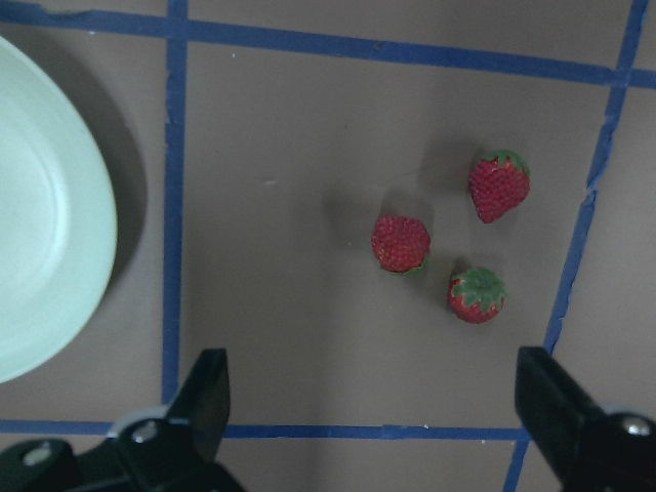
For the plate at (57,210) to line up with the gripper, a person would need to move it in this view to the right.
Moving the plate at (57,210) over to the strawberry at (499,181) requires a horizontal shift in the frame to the right.
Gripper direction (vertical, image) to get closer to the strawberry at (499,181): up.
